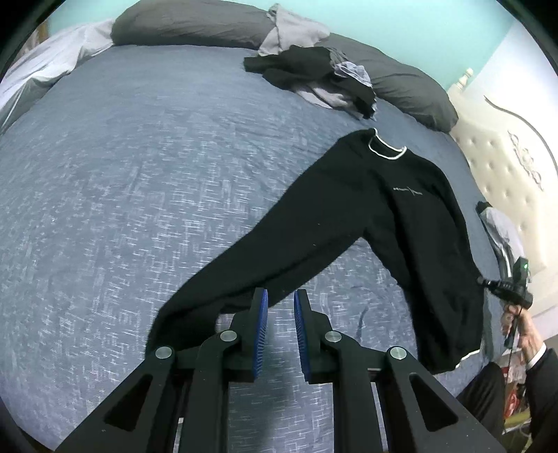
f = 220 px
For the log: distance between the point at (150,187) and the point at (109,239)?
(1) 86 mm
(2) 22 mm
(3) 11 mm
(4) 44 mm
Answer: 1
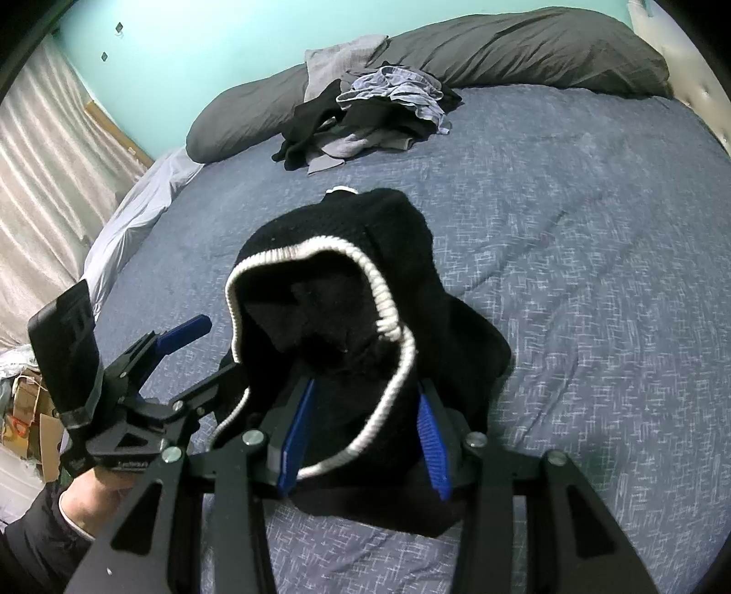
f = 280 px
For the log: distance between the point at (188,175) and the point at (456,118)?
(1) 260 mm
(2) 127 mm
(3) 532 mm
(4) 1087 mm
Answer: 4
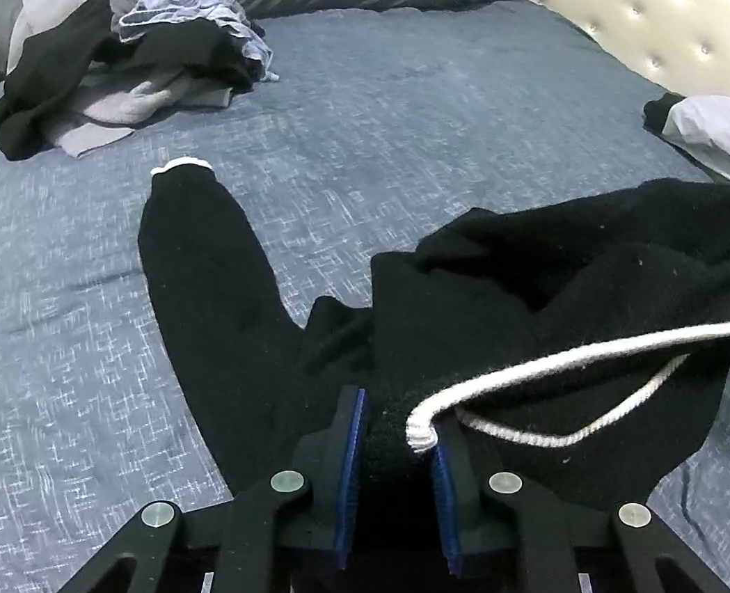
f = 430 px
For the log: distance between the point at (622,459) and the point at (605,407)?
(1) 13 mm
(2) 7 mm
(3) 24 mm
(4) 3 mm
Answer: 3
